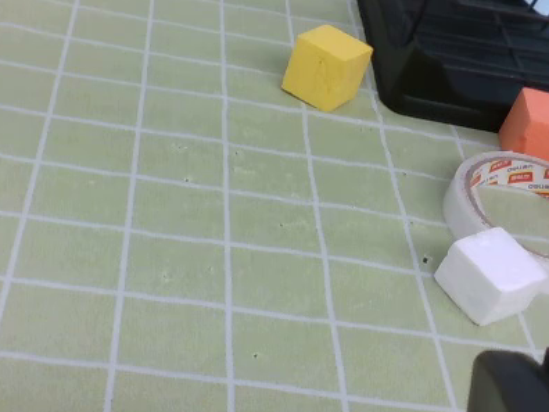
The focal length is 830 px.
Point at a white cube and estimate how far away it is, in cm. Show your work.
Pixel: (488, 275)
Edge pixels: (455, 241), (523, 309)
Size in the image = √((523 − 455)² + (309 − 241)²) = 96 px
True size ≈ 4.7 cm
Depth = focal length × true size / size in the image = 830 × 4.7 / 96 = 40.6 cm
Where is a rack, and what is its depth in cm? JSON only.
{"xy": [455, 36], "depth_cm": 60.8}
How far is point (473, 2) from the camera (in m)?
0.608
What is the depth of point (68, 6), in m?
0.559
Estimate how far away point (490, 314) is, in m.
0.389
